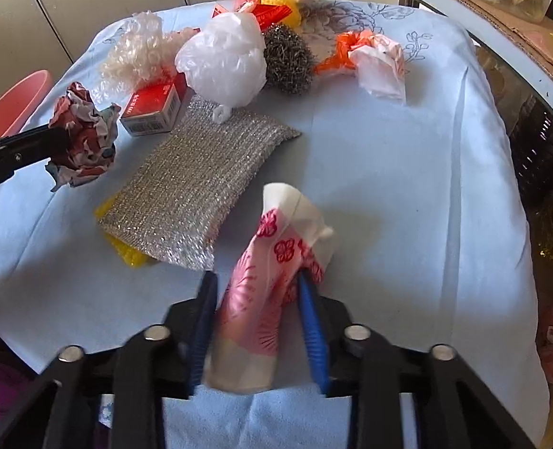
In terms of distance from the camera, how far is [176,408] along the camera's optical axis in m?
0.121

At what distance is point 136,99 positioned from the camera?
8.11 inches

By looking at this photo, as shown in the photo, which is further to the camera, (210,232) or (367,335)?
(210,232)

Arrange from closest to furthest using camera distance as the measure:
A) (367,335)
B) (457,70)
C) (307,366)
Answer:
1. (367,335)
2. (307,366)
3. (457,70)

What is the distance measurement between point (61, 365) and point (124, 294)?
0.102 metres

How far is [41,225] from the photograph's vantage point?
0.606 feet

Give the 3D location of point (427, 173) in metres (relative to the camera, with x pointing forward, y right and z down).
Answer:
(0.170, 0.098, -0.031)

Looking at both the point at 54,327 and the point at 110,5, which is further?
the point at 110,5

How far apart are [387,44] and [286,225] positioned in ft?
0.549

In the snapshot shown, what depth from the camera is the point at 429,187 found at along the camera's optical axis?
0.541ft

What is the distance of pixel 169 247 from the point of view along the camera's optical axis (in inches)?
5.43

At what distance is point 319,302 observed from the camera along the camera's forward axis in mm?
99

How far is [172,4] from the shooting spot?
615 mm

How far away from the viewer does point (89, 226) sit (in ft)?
0.590

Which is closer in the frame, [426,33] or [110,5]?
[426,33]

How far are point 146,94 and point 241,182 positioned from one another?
132 mm

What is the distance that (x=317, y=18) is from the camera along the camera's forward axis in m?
0.271

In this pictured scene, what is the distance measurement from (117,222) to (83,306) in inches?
2.35

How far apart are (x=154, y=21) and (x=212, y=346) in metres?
0.214

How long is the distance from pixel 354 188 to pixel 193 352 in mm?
132

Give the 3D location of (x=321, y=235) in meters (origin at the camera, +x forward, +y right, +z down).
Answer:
(0.129, 0.020, 0.005)

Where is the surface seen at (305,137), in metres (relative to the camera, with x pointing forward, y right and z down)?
(0.196, 0.021, -0.060)

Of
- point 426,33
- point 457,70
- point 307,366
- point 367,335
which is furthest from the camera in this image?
point 426,33
